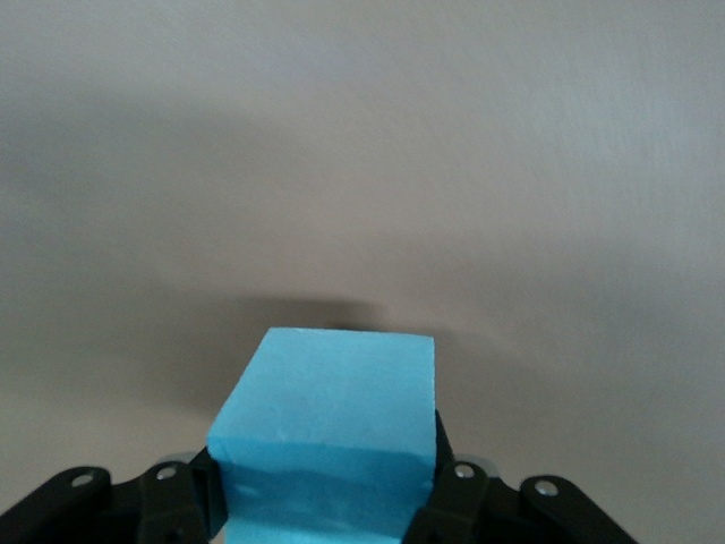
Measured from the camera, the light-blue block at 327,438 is 4.6 in away.
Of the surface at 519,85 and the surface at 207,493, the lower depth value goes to the surface at 207,493.
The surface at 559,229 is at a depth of 7.3 in.
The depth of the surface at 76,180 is 7.3 in.
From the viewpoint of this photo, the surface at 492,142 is 6.9 in away.
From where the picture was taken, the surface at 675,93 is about 6.6 in away.
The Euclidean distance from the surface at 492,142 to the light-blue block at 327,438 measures 5.1 in.
